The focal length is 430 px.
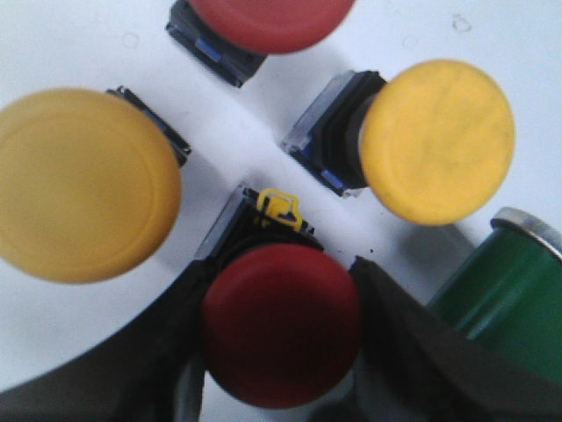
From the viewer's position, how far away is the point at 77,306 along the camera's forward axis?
15.9 cm

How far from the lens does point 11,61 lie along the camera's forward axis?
141 mm

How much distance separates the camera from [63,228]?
82mm

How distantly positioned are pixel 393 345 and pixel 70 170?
72mm

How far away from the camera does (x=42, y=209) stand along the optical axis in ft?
0.265

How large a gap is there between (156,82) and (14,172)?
8.1 cm

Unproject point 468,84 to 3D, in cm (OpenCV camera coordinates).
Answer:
(4.2, -2.4, 9.7)

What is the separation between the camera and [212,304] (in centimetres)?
9.8

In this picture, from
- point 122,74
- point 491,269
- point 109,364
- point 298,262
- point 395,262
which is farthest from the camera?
point 395,262

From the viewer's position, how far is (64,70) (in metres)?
0.144

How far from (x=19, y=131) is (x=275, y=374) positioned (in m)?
0.071

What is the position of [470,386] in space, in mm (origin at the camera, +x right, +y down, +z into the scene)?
(28, 29, 65)

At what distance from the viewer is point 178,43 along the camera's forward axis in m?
0.151

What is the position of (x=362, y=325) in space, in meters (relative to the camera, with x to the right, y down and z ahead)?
(0.020, 0.033, 0.106)

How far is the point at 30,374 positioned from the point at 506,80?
0.221m

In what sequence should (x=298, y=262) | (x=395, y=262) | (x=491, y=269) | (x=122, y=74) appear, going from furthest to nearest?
(x=395, y=262), (x=122, y=74), (x=491, y=269), (x=298, y=262)

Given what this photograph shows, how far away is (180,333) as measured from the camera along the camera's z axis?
0.282 feet

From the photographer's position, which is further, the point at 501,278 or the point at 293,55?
the point at 293,55

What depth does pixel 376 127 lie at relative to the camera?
0.314ft

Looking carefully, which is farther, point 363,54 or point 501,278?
point 363,54

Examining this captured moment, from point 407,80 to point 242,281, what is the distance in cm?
5.8

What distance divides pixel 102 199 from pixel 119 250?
11 millimetres

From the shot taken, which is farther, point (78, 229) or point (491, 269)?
point (491, 269)
